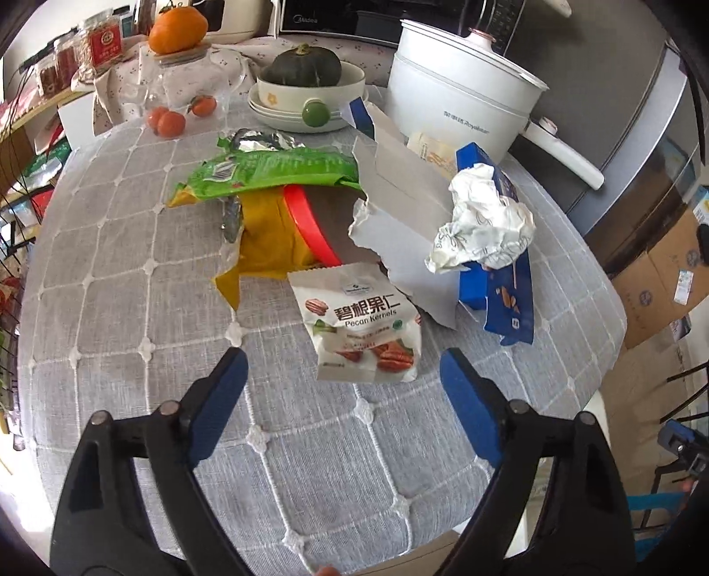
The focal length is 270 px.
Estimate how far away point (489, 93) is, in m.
0.228
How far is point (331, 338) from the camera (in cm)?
15.0
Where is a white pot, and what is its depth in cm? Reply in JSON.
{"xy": [454, 91], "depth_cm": 24.4}
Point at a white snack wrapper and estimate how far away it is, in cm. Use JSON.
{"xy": [363, 327], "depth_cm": 16.0}
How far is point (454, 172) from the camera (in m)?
0.286
